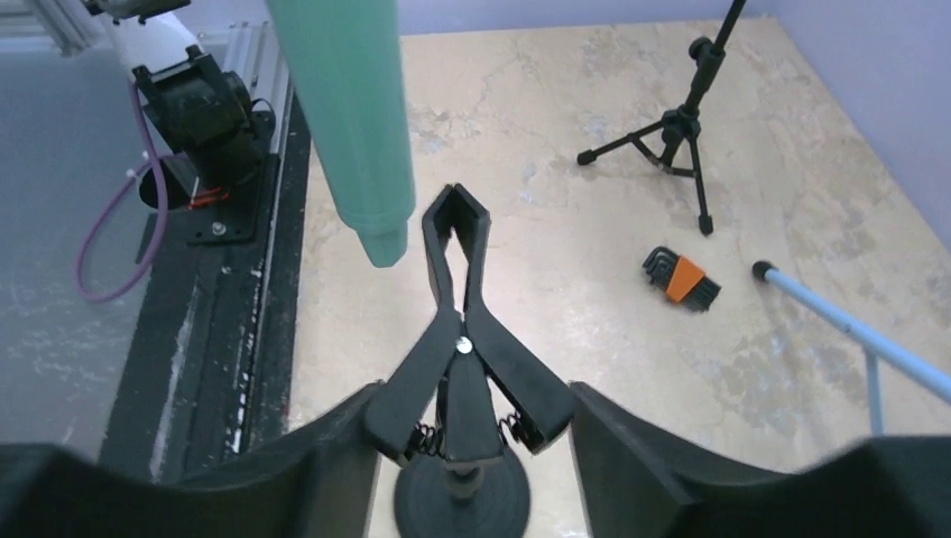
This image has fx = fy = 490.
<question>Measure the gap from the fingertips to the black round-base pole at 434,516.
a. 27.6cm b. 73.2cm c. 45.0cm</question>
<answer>a</answer>
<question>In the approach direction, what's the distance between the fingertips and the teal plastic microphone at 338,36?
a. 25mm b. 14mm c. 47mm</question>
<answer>c</answer>
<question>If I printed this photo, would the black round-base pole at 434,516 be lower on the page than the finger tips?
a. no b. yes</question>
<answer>b</answer>
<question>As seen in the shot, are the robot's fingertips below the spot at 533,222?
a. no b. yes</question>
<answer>b</answer>
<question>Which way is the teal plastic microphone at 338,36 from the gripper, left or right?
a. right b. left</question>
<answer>b</answer>
